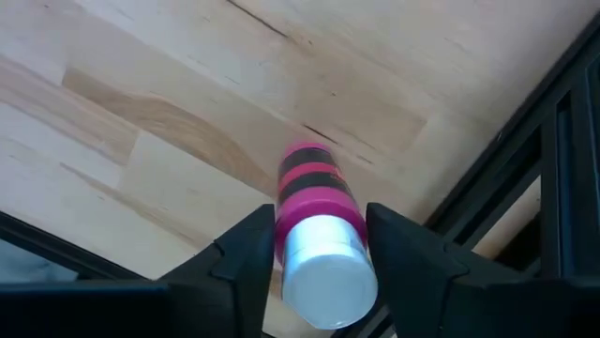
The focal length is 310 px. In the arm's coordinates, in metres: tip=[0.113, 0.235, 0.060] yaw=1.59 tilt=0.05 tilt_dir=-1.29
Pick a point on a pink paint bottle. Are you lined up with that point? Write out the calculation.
Pink paint bottle: at (330, 281)
Where the gripper would land: (327, 219)
Offset right in the image ≈ 0.000 m
Offset up in the image ≈ 0.000 m
Image right, in the arm's axes = (cos(yaw), sin(yaw)) = (cos(1.59), sin(1.59)) = (-0.019, 1.000)
Image up, in the arm's axes = (-sin(yaw), cos(yaw)) = (-1.000, -0.019)
Move = offset right · image right + offset up · image up = 0.000 · (-0.019, 1.000) + 0.000 · (-1.000, -0.019) = (0.000, 0.000) m
New position = tip + move = (0.113, 0.235) + (0.000, 0.000) = (0.113, 0.235) m
Distance to move = √(0.000² + 0.000²) = 0.000 m
Lined up (within 0.02 m)? 0.000 < 0.02, so yes
